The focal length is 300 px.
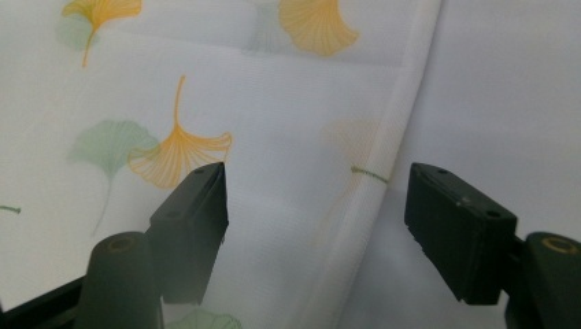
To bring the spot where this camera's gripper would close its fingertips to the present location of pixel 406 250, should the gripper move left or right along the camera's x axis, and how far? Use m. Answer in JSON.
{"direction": "right", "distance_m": 0.034}

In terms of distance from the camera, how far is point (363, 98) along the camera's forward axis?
0.435ft

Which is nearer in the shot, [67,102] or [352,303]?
[352,303]

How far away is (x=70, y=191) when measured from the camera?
5.93 inches

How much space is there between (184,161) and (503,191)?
13.4 centimetres

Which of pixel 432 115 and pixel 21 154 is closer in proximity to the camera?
pixel 432 115

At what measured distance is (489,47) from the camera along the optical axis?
12.6 centimetres

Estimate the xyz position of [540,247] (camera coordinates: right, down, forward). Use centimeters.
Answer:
(5.2, 1.7, 6.1)

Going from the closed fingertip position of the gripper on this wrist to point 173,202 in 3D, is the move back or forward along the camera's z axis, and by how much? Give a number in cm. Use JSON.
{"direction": "back", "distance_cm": 3.7}

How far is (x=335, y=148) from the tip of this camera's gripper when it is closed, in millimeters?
23

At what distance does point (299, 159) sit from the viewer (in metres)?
0.13

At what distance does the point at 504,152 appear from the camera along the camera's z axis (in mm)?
113

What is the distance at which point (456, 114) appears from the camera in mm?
121

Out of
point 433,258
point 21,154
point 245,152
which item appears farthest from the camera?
point 21,154

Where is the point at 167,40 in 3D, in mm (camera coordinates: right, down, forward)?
(-70, -70, 168)

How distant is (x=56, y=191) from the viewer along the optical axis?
0.15 meters

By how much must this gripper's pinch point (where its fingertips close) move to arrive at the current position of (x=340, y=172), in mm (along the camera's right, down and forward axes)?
(12, -3, 12)

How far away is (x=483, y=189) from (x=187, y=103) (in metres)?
0.14

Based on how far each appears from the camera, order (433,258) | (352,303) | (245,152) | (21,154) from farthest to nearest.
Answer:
(21,154) > (245,152) > (352,303) > (433,258)

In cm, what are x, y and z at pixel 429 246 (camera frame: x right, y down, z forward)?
(3.9, 2.3, 8.2)

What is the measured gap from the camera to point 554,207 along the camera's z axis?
0.10 meters

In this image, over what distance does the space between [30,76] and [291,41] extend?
16.5 centimetres

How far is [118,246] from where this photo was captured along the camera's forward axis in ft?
0.21

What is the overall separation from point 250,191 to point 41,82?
0.15 m

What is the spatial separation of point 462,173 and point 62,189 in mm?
187

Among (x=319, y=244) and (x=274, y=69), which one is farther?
(x=274, y=69)

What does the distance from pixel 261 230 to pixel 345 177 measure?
42 millimetres
